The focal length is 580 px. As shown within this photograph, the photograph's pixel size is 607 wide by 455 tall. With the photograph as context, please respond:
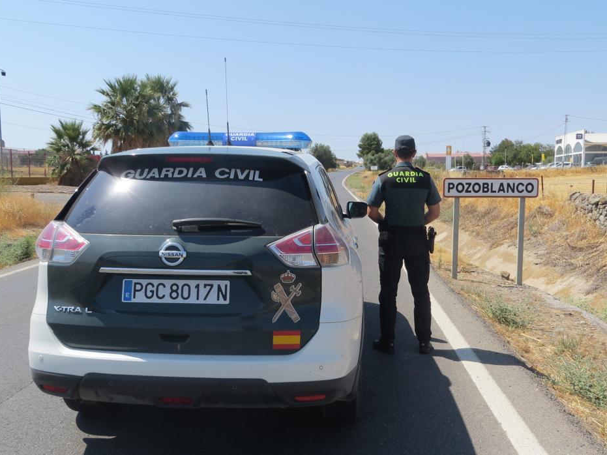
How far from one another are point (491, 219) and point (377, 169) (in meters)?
58.9

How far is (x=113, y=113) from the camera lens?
3096 centimetres

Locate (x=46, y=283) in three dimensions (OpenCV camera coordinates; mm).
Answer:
(-1389, 305, 3134)

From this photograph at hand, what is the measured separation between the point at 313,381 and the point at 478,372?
2220 mm

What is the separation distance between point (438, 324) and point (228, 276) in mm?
3733

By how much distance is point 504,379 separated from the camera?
179 inches

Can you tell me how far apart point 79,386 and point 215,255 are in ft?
3.21

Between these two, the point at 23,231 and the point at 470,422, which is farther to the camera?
the point at 23,231

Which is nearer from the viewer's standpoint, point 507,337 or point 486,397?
point 486,397

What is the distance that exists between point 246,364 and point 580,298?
7.73m

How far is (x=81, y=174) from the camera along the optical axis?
111ft

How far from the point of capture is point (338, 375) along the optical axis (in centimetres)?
305

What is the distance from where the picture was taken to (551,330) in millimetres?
6176

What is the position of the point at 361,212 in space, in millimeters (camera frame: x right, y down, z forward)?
(455, -115, 4586)

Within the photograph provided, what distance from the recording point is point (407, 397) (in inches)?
165

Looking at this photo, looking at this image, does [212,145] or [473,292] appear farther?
[473,292]

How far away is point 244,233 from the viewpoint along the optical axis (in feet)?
10.0

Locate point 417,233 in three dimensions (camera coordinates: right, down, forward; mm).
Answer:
(977, 53, 5017)

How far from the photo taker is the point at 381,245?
514 cm

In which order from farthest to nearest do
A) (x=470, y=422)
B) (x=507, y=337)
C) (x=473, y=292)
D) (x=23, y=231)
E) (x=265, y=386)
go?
(x=23, y=231)
(x=473, y=292)
(x=507, y=337)
(x=470, y=422)
(x=265, y=386)

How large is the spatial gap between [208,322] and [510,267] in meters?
10.4

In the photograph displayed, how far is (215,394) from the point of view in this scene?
2.92 m

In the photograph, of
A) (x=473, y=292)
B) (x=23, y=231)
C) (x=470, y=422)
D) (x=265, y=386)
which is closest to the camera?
(x=265, y=386)
